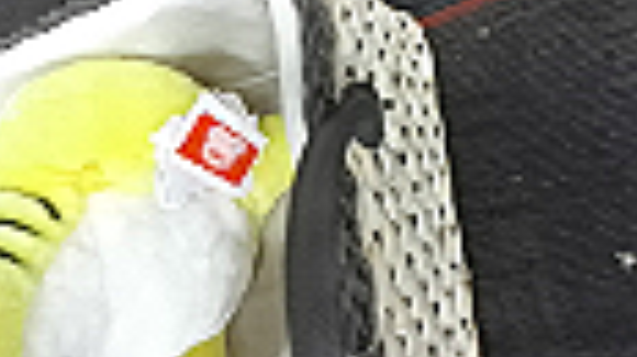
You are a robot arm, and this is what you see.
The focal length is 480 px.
Q: In this picture, how far from the camera is the yellow plush toy at (41, 222)? [millimetres] Tell me briefly.
A: I'd estimate 222 mm.
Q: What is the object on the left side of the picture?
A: It is a yellow and white plush toy.
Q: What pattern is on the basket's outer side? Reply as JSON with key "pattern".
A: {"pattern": "cream weave with dark specks"}
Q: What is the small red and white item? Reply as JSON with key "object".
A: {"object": "tag"}
Q: Which lies at the greater depth: pixel (518, 354) or pixel (90, 315)? Tell me briefly.
A: I'd go with pixel (518, 354).
Q: From where this photo was taken, how far away is pixel (107, 101)? [millimetres] Tell me briefly.
A: Depth: 233 mm.
